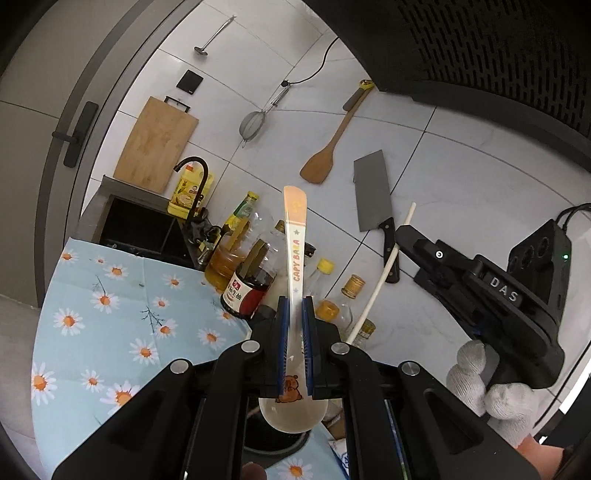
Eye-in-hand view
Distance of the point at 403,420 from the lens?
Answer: 5.0 cm
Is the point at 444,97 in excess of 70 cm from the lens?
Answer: Nope
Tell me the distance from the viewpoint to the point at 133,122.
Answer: 63.8 cm
